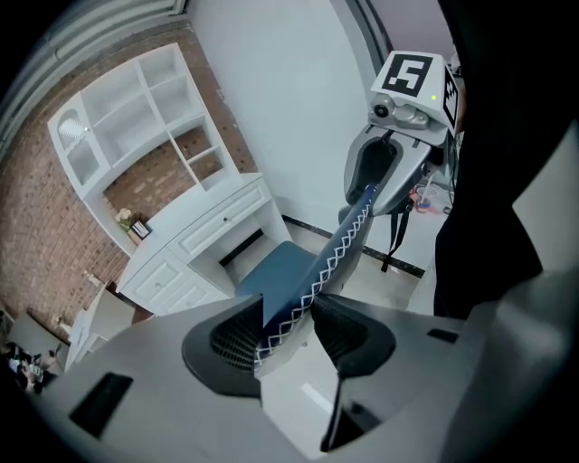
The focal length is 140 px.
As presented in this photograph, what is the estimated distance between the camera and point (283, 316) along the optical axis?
3.57 inches

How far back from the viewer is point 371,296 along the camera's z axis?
0.74 meters

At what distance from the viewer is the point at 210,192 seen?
836 mm

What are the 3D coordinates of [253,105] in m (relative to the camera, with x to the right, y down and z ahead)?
(-0.250, -0.933, 0.786)

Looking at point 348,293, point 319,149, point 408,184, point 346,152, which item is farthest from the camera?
point 348,293

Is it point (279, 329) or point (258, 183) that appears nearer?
point (279, 329)

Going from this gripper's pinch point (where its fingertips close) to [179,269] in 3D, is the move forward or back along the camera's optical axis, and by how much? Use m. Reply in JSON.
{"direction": "forward", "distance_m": 0.473}

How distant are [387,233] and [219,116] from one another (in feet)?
5.34

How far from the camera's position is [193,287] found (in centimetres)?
65.4

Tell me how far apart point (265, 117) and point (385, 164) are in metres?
1.01

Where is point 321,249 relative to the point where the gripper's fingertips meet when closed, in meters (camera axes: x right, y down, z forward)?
(0.288, 0.110, 1.042)

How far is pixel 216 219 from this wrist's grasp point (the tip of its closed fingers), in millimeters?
658

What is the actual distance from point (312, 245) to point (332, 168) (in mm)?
693

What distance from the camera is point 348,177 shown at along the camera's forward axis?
16.5 centimetres

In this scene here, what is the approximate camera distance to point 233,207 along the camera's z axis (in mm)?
685

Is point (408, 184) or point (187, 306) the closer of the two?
point (408, 184)

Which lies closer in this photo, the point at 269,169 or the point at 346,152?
the point at 346,152

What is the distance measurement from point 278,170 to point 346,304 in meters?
1.22

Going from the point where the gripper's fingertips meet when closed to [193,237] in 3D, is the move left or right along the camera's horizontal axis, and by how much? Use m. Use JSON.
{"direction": "left", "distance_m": 0.471}

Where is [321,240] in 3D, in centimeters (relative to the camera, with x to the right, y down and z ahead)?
(31.0, 9.7, 121.0)

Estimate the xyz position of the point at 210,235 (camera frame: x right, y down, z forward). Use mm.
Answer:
(-398, 27, 649)

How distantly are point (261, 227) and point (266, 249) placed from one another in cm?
26.4

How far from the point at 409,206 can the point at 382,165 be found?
66.1 centimetres

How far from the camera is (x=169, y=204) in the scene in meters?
0.89

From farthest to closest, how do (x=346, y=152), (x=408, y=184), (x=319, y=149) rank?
(x=319, y=149) → (x=346, y=152) → (x=408, y=184)

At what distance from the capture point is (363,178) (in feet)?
0.55

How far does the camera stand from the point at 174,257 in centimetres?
55.2
